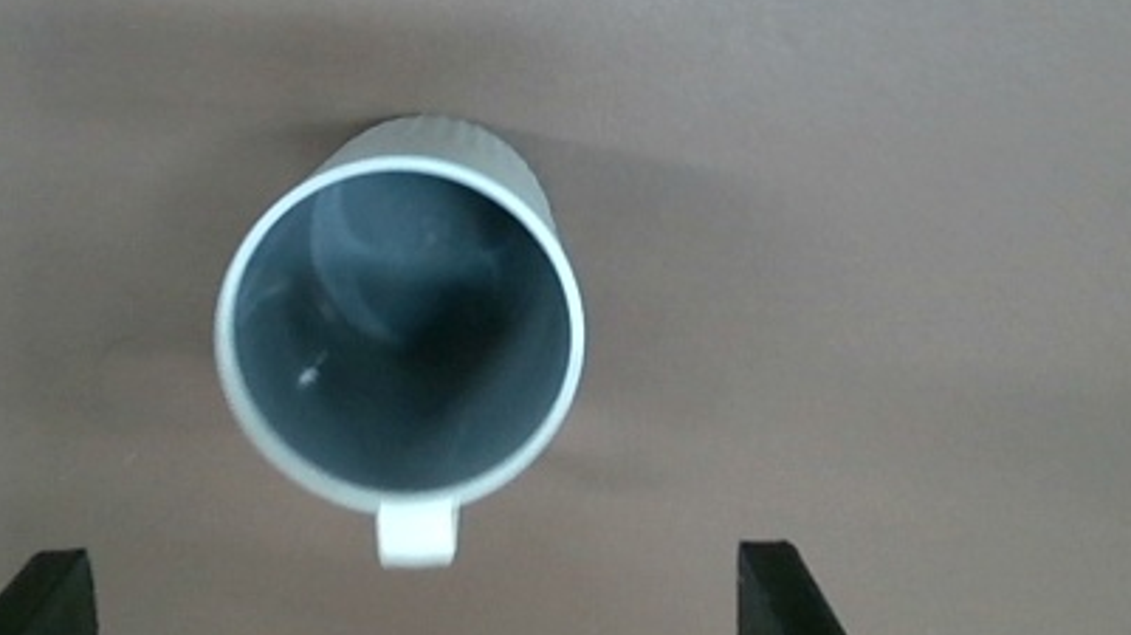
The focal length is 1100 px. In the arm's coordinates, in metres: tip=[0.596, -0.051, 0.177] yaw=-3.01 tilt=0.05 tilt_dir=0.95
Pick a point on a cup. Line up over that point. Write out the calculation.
Cup: at (399, 325)
Where the gripper would land: (468, 275)
Offset right in the image ≈ -0.022 m
Offset up in the image ≈ -0.016 m
Image right, in the arm's axes = (cos(yaw), sin(yaw)) = (cos(-3.01), sin(-3.01)) = (-0.991, -0.131)
Image up, in the arm's axes = (-sin(yaw), cos(yaw)) = (0.131, -0.991)
Move = offset right · image right + offset up · image up = -0.022 · (-0.991, -0.131) + (-0.016) · (0.131, -0.991) = (0.020, 0.019) m
New position = tip + move = (0.596, -0.051) + (0.020, 0.019) = (0.616, -0.032) m
Distance to move = √(0.020² + 0.019²) = 0.028 m
Lined up to begin with (within 0.02 m)? 0.028 ≥ 0.02, so no
